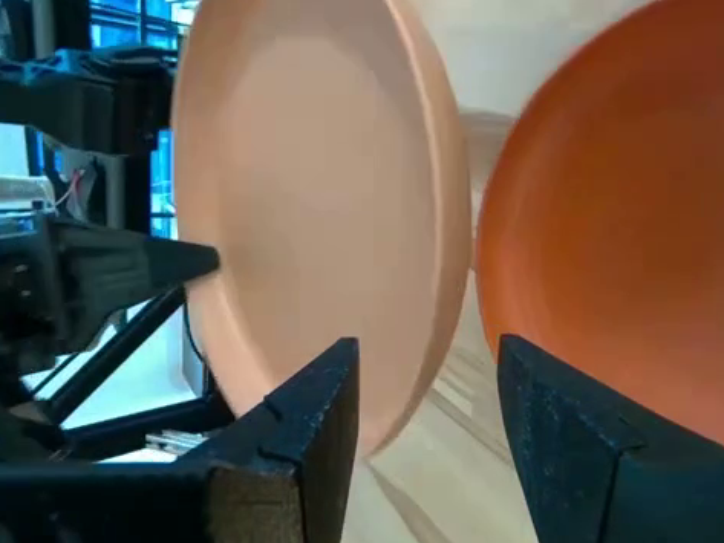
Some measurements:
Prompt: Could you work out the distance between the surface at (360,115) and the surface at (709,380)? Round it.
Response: 17 cm

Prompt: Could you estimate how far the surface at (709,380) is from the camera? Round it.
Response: 19 cm

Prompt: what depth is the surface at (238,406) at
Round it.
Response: 23 cm

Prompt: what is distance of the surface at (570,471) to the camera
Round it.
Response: 7 cm

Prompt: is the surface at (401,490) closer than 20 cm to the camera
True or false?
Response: false

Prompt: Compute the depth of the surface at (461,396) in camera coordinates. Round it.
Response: 31 cm

